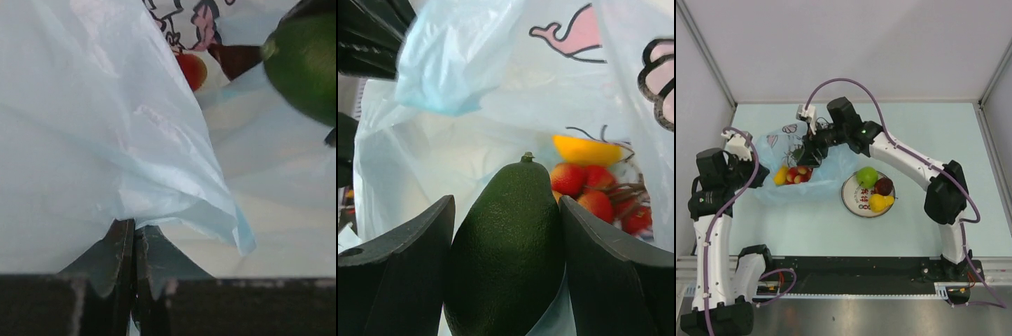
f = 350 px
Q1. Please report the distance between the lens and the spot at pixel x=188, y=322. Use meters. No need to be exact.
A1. 0.03 m

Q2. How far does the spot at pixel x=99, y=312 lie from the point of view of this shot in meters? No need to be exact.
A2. 0.04 m

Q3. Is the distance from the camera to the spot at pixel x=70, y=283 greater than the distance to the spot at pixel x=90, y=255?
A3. no

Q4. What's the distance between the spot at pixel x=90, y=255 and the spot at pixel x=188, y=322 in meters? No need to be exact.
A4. 0.06 m

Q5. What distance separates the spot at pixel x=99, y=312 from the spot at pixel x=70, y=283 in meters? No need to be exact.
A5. 0.01 m

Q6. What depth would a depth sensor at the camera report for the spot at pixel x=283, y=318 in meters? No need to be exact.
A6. 0.03 m

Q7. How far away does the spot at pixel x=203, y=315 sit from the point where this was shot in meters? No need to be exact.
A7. 0.03 m

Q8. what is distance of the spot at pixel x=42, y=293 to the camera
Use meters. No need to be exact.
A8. 0.03 m

